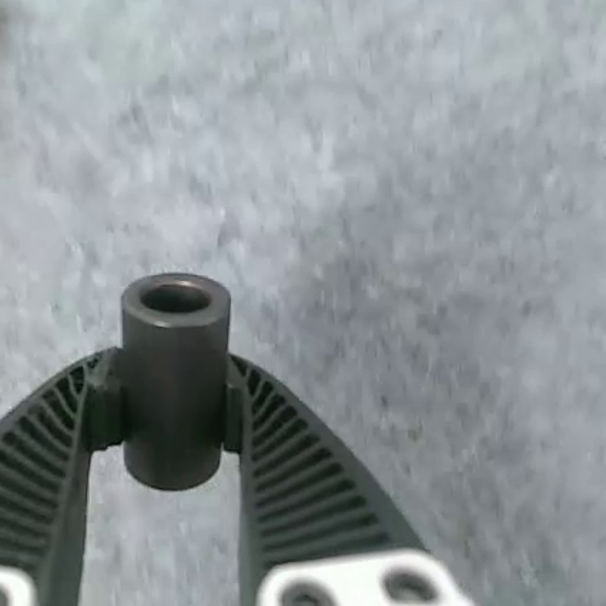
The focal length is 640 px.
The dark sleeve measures 0.021 metres across.
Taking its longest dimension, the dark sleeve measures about 0.042 metres.
